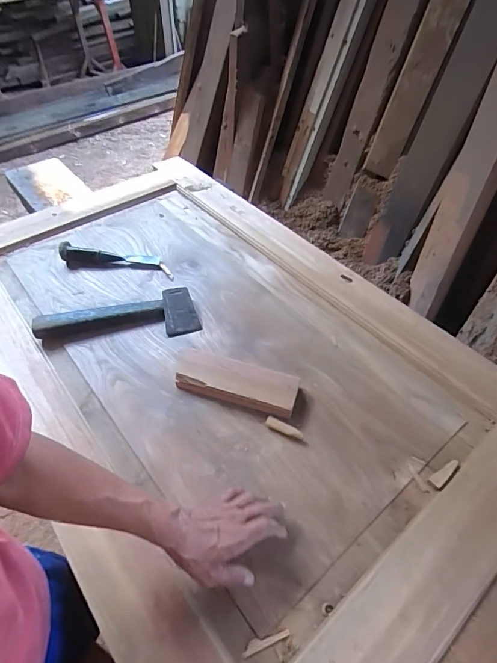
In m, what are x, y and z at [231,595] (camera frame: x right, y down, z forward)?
(-0.023, 0.362, 0.538)

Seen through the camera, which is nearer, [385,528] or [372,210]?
[385,528]

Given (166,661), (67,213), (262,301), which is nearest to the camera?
(166,661)

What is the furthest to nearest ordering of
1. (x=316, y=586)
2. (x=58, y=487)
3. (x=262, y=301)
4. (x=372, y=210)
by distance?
(x=372, y=210), (x=262, y=301), (x=316, y=586), (x=58, y=487)

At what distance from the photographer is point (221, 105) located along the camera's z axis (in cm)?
160.6

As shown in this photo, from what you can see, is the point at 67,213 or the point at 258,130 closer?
the point at 67,213

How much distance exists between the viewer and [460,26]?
1.010 m

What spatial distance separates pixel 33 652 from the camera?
466 mm

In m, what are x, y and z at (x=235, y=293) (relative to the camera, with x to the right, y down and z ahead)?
(-0.030, -0.087, 0.909)

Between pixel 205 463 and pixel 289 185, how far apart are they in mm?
1142

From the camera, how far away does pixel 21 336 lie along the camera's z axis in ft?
2.674

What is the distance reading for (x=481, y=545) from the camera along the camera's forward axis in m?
0.568

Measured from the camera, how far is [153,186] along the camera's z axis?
3.914 feet

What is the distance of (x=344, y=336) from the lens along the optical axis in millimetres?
839

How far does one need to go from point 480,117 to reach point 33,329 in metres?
1.134

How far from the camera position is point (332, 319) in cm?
86.4

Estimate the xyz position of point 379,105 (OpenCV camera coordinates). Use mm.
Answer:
(392, -676, 1174)

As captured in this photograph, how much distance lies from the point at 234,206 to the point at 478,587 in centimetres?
100.3

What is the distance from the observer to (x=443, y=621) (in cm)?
51.5

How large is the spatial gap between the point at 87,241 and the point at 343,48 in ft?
3.261

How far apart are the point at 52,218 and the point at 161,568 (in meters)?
0.911

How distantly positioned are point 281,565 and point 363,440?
9.78 inches

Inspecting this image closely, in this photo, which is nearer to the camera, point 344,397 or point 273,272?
point 344,397
